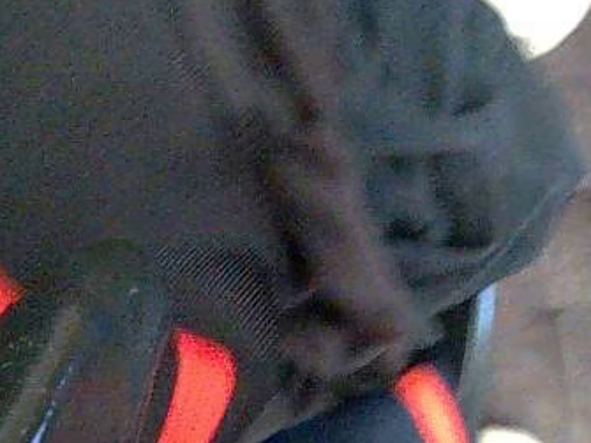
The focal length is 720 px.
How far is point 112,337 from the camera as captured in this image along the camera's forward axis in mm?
76

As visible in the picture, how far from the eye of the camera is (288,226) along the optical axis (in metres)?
0.17

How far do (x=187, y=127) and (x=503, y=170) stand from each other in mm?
103

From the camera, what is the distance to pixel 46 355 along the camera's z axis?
6.7 cm

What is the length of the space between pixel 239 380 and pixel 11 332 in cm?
10.4

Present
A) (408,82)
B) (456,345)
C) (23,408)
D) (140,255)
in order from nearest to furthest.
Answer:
(23,408), (140,255), (408,82), (456,345)

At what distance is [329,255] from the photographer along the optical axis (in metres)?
0.17

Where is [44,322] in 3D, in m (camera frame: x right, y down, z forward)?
(-0.025, 0.010, 0.071)

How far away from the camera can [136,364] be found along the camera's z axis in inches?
3.27

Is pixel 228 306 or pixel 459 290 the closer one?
pixel 228 306

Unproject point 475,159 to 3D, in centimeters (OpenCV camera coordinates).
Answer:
(4.9, -1.7, 19.9)

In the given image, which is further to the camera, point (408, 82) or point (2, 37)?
point (408, 82)

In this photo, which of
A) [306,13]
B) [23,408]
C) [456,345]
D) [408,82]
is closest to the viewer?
[23,408]

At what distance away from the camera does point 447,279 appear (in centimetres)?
21.1

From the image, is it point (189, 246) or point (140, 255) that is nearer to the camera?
point (140, 255)

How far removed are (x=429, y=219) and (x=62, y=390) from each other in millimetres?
151

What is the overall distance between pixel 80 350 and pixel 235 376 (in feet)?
0.33

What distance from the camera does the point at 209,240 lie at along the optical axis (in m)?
0.15

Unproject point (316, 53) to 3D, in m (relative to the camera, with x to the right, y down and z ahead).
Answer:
(0.004, -0.035, 0.151)

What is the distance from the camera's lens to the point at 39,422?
62 millimetres

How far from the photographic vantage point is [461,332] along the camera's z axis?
0.24m

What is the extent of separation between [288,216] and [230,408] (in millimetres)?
47

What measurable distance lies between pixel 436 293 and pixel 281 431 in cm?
6.0
